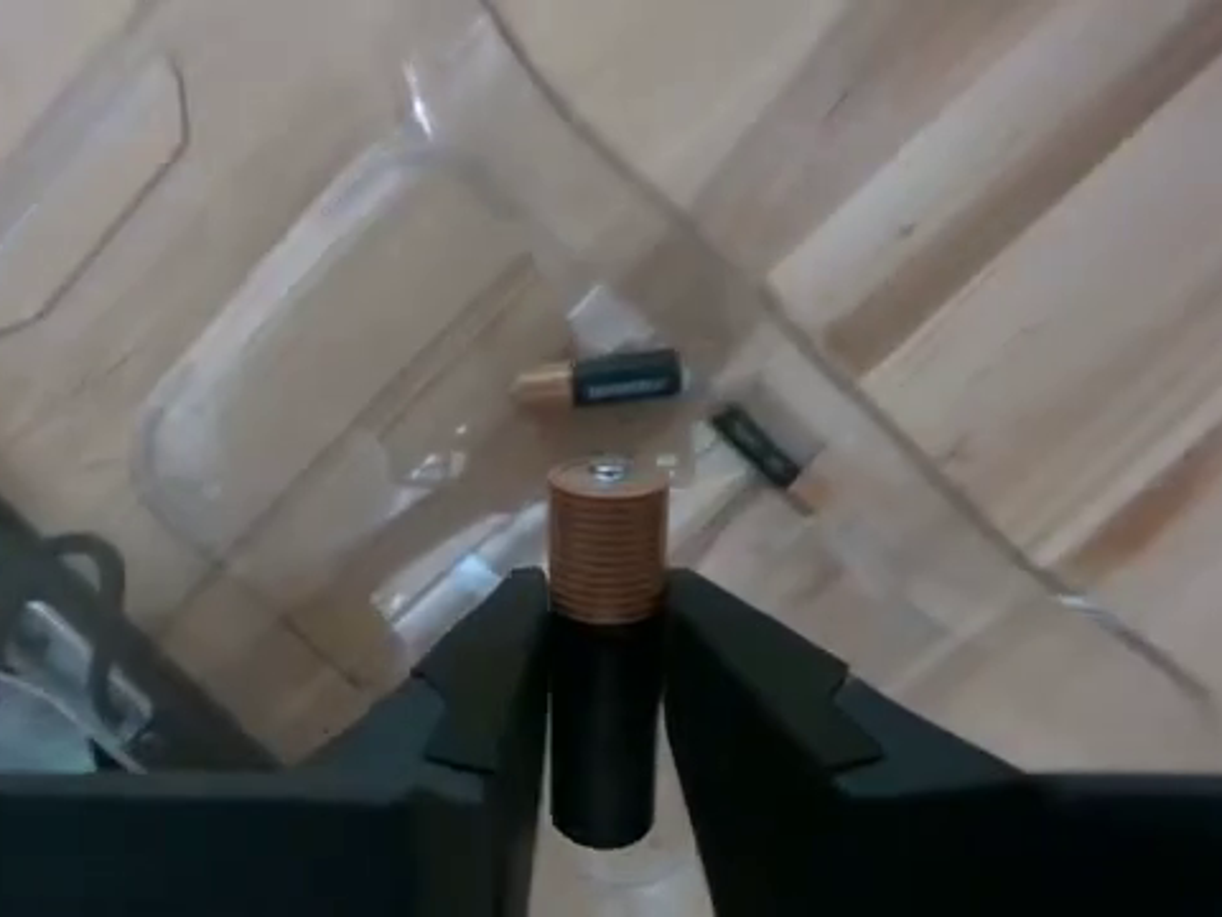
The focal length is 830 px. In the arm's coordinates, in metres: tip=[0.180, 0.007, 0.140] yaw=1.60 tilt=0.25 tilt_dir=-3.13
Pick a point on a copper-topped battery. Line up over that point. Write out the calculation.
Copper-topped battery: at (607, 574)
Spot straight below the gripper: (613, 609)
Gap right in the image ~ -0.002 m
Gap up in the image ~ 0.010 m
Image right, in the arm's axes = (cos(yaw), sin(yaw)) = (cos(1.60), sin(1.60)) = (-0.029, 1.000)
Image up, in the arm's axes = (-sin(yaw), cos(yaw)) = (-1.000, -0.029)
Move = gap right * image right + gap up * image up = -0.002 * (-0.029, 1.000) + 0.010 * (-1.000, -0.029) = (-0.010, -0.002) m
Target = tip + move = (0.180, 0.007) + (-0.010, -0.002) = (0.170, 0.005) m
Distance to move = sqrt((-0.010)**2 + (-0.002)**2) = 0.010 m
Lined up already (within 0.02 m)? 0.010 < 0.02, so yes
